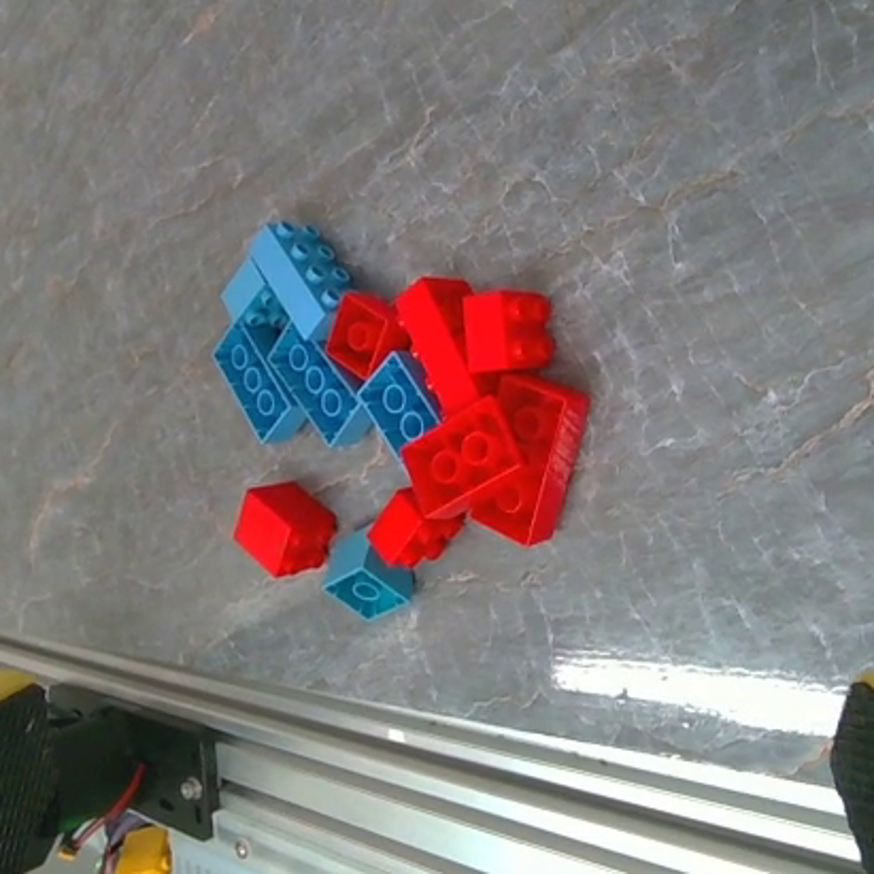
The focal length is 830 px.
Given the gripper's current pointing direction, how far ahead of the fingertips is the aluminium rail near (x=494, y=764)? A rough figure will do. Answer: 0.20 metres
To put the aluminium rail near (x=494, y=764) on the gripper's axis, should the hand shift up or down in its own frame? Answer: down
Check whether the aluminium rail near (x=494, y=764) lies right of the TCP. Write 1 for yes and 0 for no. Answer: 1
